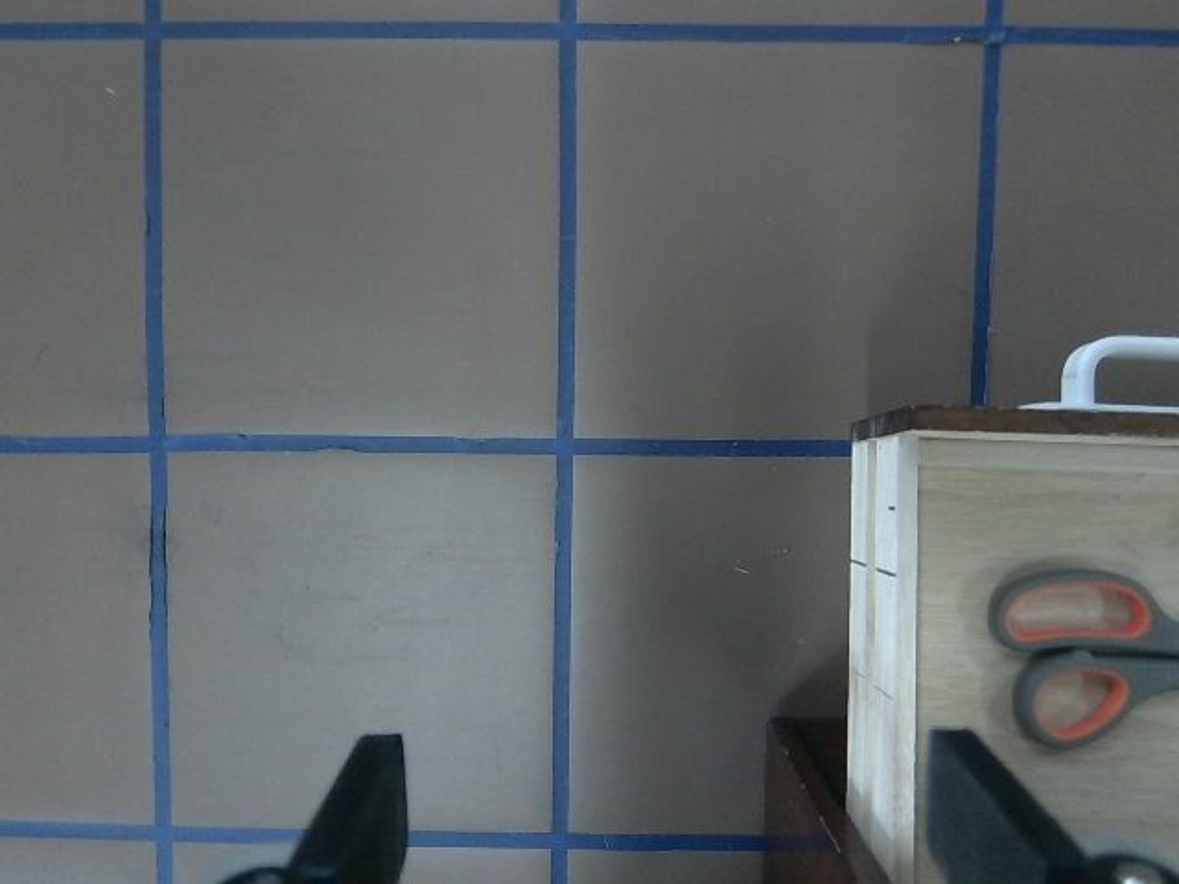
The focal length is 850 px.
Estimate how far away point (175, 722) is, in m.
0.515
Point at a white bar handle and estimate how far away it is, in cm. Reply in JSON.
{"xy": [1078, 378], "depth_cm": 35.6}
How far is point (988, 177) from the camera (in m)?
0.494
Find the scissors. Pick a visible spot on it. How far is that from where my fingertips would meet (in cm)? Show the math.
Where the fingertips would meet: at (660, 750), depth ~ 16.0 cm
Scissors: at (1098, 636), depth ~ 37.8 cm
Ahead = object depth - fingertip depth = 37.8 - 16.0 = 21.8 cm
Right of the fingertips ~ 21.1 cm
Down from the fingertips ~ 2.9 cm
Distance = sqrt(ahead**2 + right**2 + down**2) = sqrt(21.8**2 + 21.1**2 + 2.9**2) = 30.5 cm
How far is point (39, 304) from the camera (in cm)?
50.4
